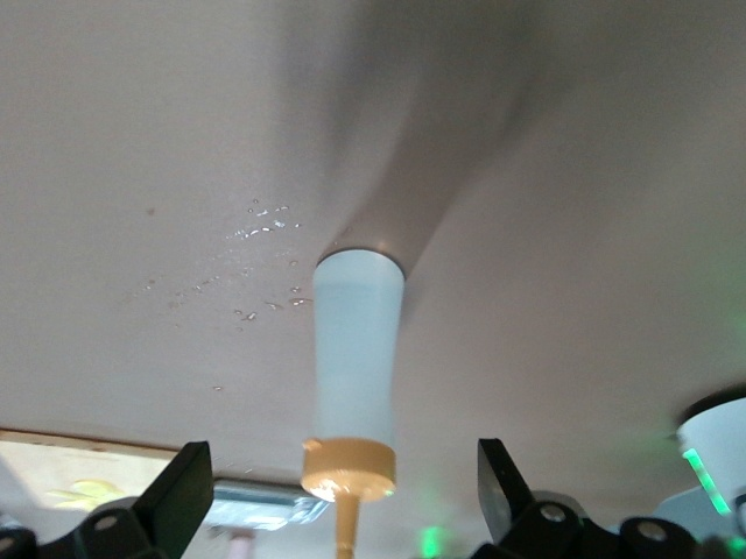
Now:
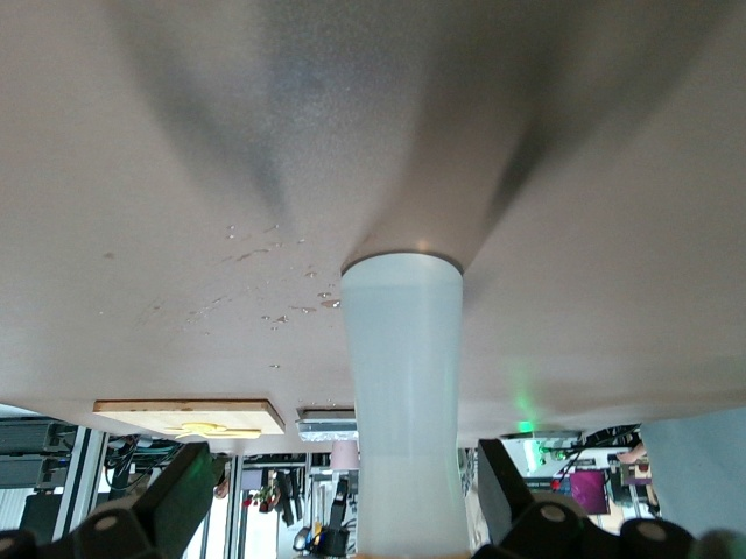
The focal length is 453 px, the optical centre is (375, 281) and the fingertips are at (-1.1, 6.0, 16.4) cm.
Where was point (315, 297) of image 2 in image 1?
[287, 291]
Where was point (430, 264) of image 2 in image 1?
[384, 264]
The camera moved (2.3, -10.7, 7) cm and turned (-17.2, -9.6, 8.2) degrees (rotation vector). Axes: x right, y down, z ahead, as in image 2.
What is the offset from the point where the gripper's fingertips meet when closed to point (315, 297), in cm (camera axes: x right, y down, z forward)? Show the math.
Same point in image 1: (287, 291)
Lens distortion: small
With the camera's turn undone = (287, 291) rotated by (17.2, 9.6, -8.2) degrees = (355, 160)
Shift in y = 160 - 297 = -137 px
Pixels from centre = 160 - 281 = -121 px
Depth = (focal length * move down - pixels from centre * move ahead) / shift = (453 * (-10.7) - (-121) * 7) / (-137) = (-4847.1 - (-847)) / (-137) = -4000.1 / (-137) = 29.2 cm
Right of the camera = (x - centre x) * depth / focal length = (315 - 375) * 29.2 / 453 = -3.9 cm
Down from the camera = (y - centre y) * depth / focal length = (297 - 281) * 29.2 / 453 = 1.0 cm
From the fingertips = (right, down, depth) - fingertips = (-3.9, 1.0, 29.2) - (-1.1, 6.0, 16.4) = (-2.8, -5.0, 12.8) cm
Between the fingers? no
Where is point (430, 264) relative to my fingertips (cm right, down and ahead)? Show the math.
Same point in image 1: (384, 264)
Lens distortion: small
With the camera's turn undone = (384, 264) rotated by (17.2, 9.6, -8.2) degrees = (451, 113)
Shift in y = 113 - 264 = -151 px
Pixels from centre = 113 - 281 = -168 px
Depth = (focal length * move down - pixels from centre * move ahead) / shift = (453 * (-10.7) - (-168) * 7) / (-151) = (-4847.1 - (-1176)) / (-151) = -3671.1 / (-151) = 24.3 cm
Right of the camera = (x - centre x) * depth / focal length = (430 - 375) * 24.3 / 453 = 3.0 cm
Down from the camera = (y - centre y) * depth / focal length = (264 - 281) * 24.3 / 453 = -0.9 cm
From the fingertips = (right, down, depth) - fingertips = (3.0, -0.9, 24.3) - (-1.1, 6.0, 16.4) = (4.1, -6.9, 7.9) cm
Between the fingers? no
